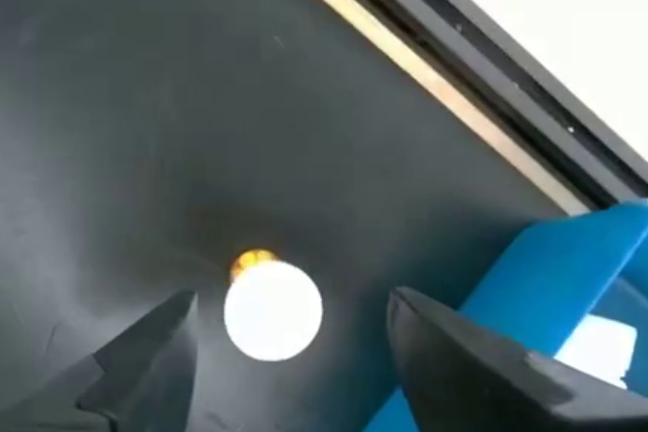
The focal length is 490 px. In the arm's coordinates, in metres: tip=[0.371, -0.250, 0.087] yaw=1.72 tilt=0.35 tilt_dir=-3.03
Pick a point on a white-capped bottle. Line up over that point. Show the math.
White-capped bottle: pixel (272, 310)
Spot straight below the gripper: (294, 295)
Offset right in the image ≈ -0.006 m
Offset up in the image ≈ -0.005 m
Image right, in the arm's axes = (cos(yaw), sin(yaw)) = (cos(1.72), sin(1.72)) = (-0.149, 0.989)
Image up, in the arm's axes = (-sin(yaw), cos(yaw)) = (-0.989, -0.149)
Move = offset right × image right + offset up × image up = -0.006 × (-0.149, 0.989) + (-0.005) × (-0.989, -0.149) = (0.006, -0.005) m
Target = tip + move = (0.371, -0.250) + (0.006, -0.005) = (0.377, -0.255) m
Distance to move = √(0.006² + (-0.005)²) = 0.008 m
Lined up before the move (within 0.02 m)? 0.008 < 0.02, so yes
